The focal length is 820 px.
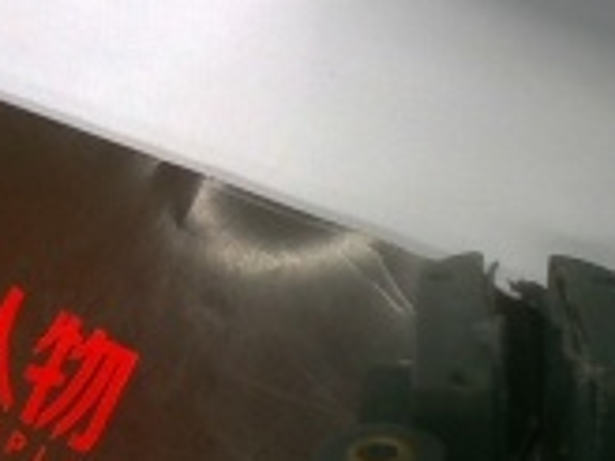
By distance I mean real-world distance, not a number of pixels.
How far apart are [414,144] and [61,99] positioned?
70 millimetres

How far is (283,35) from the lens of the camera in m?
0.144

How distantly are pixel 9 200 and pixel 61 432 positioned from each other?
43mm

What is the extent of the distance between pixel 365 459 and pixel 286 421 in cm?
4.7

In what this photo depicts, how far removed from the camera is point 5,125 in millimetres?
155

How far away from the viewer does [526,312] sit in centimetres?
9.1

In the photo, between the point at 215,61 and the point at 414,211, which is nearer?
the point at 414,211

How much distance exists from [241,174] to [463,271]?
57 millimetres

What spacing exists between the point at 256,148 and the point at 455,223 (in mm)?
37

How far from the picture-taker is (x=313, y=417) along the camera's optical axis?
114mm

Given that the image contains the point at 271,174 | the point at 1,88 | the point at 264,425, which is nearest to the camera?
the point at 264,425

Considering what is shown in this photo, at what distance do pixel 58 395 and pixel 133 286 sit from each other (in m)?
0.020

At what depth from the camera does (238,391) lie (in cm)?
11.9

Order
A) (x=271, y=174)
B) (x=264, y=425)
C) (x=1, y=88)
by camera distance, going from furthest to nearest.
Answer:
(x=1, y=88) → (x=271, y=174) → (x=264, y=425)

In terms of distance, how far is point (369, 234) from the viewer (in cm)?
12.6

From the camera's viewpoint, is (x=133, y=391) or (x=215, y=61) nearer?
(x=133, y=391)

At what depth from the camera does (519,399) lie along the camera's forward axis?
3.51 inches

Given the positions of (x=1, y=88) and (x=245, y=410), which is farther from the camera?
(x=1, y=88)

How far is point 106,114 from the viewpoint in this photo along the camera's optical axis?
155 mm

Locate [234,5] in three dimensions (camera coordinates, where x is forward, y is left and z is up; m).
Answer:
(0.150, 0.012, 0.040)

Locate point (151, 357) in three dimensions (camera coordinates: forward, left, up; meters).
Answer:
(0.127, 0.023, -0.019)

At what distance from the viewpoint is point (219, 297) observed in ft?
0.413

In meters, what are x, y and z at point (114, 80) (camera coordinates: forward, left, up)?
(0.156, 0.034, 0.027)
